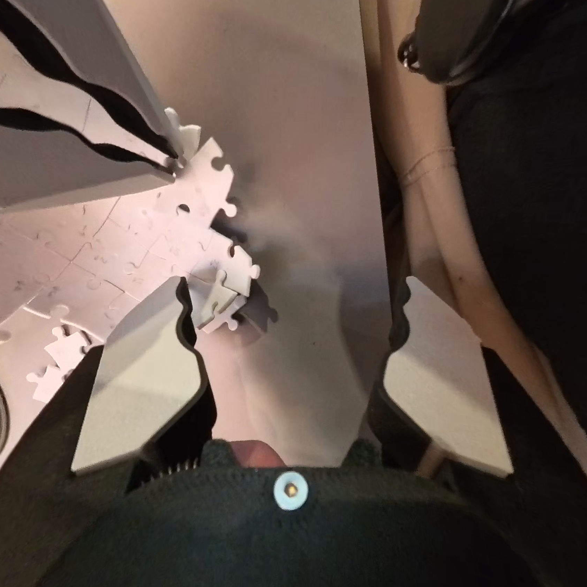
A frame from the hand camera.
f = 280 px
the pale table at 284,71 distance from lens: 13 centimeters.
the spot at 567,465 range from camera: 6 centimeters.
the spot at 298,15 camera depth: 13 centimeters.
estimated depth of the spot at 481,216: 13 centimeters.
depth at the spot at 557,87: 9 centimeters.
